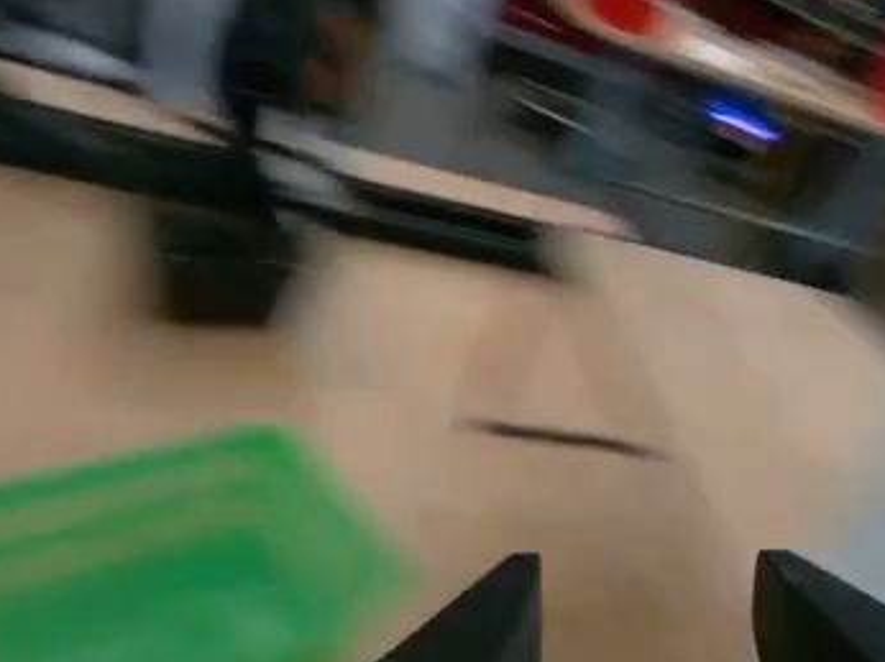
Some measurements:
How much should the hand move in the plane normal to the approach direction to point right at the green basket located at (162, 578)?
The gripper should go 18.8 centimetres left and 12.7 centimetres down.
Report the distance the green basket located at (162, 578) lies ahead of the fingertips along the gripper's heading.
22.0 centimetres along the approach axis.
